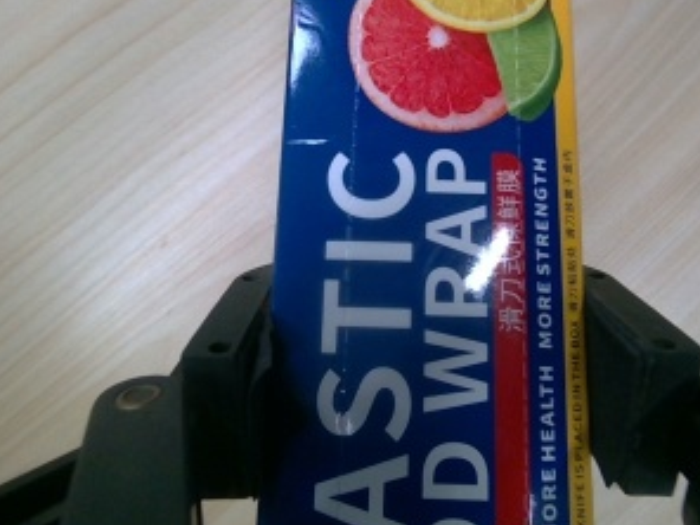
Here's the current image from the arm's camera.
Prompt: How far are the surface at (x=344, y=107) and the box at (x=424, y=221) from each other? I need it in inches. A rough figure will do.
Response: 1 inch

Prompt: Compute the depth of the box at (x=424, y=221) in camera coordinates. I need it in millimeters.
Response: 88 millimeters

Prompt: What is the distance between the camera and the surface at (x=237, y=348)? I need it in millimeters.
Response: 72 millimeters

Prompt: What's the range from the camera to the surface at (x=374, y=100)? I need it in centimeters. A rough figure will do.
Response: 9 centimeters

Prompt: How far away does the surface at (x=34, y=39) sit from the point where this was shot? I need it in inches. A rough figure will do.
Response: 8 inches

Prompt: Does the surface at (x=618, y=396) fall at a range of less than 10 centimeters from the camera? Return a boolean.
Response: true

